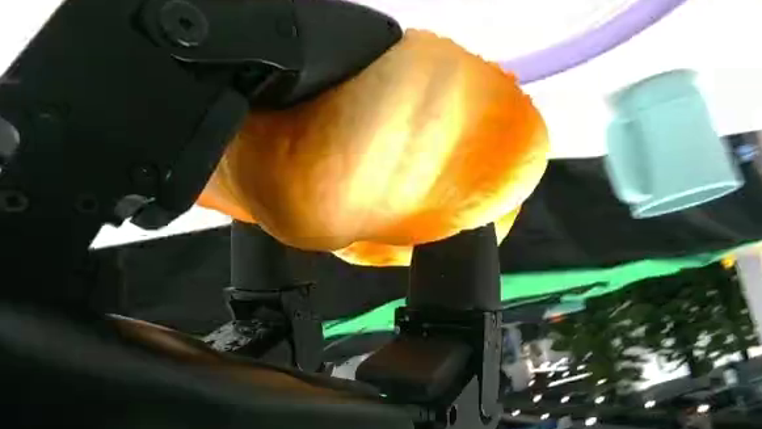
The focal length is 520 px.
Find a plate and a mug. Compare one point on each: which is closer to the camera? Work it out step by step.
Plate: at (579, 17), depth ~ 26.1 cm
Mug: at (670, 141), depth ~ 38.6 cm
Depths: 26.1 < 38.6
Closer: plate
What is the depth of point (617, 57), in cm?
34.7
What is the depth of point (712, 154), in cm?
38.5
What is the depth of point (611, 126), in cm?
41.0
